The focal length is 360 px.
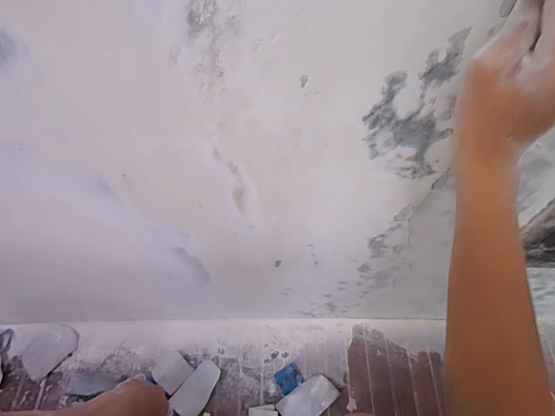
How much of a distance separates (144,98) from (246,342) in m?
0.53

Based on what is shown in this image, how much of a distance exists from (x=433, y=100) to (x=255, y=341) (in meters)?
0.55

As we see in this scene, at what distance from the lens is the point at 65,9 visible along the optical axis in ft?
0.76

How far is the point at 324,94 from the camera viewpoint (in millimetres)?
286

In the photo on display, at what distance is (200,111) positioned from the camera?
301 mm

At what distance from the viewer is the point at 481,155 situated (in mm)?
253

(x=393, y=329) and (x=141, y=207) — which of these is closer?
(x=141, y=207)

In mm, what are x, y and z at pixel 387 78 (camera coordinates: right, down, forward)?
(82, -96, 275)

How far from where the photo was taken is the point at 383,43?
252 mm

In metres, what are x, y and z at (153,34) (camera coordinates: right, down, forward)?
(-0.084, -0.116, 0.249)

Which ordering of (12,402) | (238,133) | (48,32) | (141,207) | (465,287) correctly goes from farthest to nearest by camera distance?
(12,402), (141,207), (238,133), (465,287), (48,32)

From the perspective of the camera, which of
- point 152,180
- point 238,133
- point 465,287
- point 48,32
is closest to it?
point 48,32

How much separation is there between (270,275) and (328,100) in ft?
1.08

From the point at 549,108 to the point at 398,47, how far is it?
0.10 metres

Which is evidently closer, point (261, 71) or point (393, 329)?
point (261, 71)

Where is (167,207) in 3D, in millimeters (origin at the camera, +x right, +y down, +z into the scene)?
(-124, 0, 406)

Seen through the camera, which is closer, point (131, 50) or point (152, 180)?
point (131, 50)

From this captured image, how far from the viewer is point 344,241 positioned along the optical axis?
0.47 m

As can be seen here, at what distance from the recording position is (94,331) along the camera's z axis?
2.301 ft

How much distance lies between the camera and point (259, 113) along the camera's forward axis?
30.2cm

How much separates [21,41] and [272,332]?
0.60 m

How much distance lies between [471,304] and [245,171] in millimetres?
227

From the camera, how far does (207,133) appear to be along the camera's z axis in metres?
0.32
